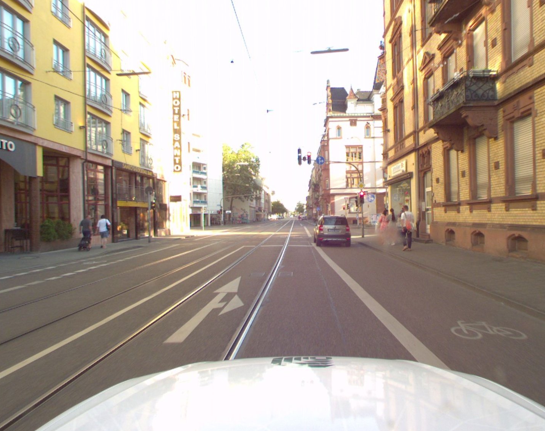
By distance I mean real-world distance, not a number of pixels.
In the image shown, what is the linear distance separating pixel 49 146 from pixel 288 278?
53.6 feet

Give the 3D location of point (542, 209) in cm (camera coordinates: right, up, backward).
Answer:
(679, 14, -884)

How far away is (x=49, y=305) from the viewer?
21.0 feet

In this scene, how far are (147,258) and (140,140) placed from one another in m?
17.8

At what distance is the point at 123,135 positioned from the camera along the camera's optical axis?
26.8 metres

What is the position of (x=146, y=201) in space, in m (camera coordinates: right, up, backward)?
(-9.38, 1.05, -28.68)

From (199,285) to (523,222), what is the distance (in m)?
8.62

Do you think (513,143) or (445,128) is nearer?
(513,143)

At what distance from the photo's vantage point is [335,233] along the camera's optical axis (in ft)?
61.1

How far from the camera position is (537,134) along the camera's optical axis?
8.98m

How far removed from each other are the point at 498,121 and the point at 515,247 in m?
3.76

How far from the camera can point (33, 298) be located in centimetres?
699

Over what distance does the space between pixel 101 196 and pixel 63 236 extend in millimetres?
4665

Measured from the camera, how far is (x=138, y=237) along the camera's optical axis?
2871 cm

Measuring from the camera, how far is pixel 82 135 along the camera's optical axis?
839 inches

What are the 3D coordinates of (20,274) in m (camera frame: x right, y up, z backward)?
(-6.67, -1.56, -10.38)

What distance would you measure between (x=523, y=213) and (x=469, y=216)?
10.0 ft

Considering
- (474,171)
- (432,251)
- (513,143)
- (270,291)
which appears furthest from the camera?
(432,251)

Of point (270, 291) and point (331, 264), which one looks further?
point (331, 264)

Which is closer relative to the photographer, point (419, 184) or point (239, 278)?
point (239, 278)

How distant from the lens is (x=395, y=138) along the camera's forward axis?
21769 millimetres

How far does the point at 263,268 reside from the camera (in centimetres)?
1070

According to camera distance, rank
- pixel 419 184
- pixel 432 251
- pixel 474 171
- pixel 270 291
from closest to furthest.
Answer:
pixel 270 291, pixel 474 171, pixel 432 251, pixel 419 184
